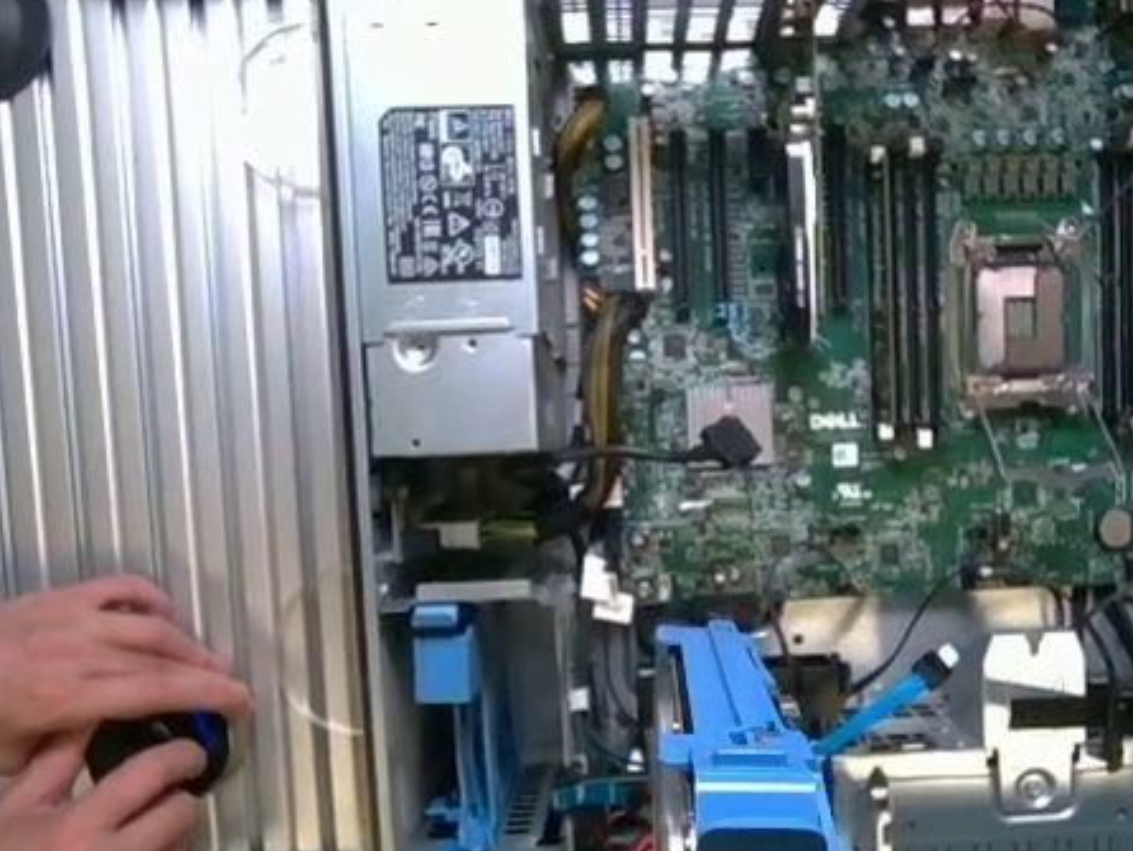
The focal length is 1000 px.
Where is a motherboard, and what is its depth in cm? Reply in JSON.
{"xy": [908, 242], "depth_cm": 52.1}
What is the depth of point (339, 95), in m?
0.366
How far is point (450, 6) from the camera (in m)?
0.366
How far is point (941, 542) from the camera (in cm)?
53.8
